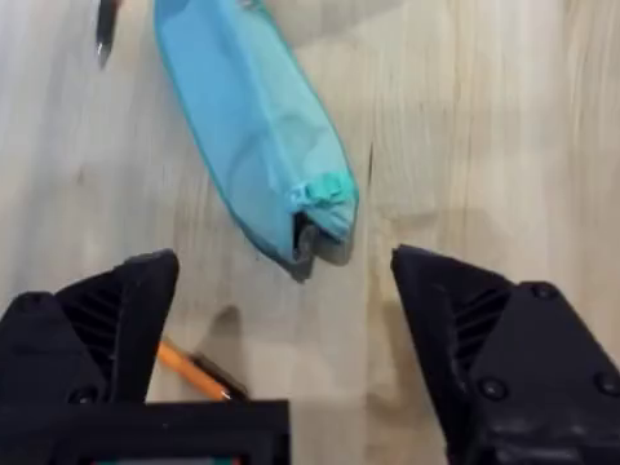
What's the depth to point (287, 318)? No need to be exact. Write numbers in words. twelve inches
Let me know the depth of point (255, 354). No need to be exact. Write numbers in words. twelve inches
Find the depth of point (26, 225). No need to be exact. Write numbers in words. thirteen inches
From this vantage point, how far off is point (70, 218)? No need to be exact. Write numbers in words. thirteen inches
